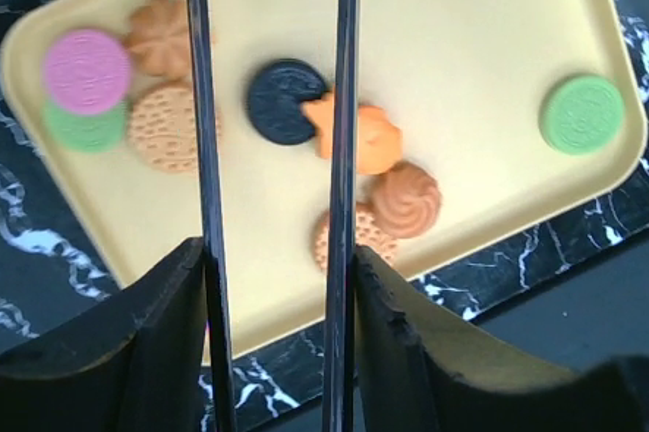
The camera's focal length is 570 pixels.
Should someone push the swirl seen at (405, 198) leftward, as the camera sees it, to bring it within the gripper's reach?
Yes
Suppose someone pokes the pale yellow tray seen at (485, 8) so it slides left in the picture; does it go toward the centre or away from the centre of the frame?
Toward the centre
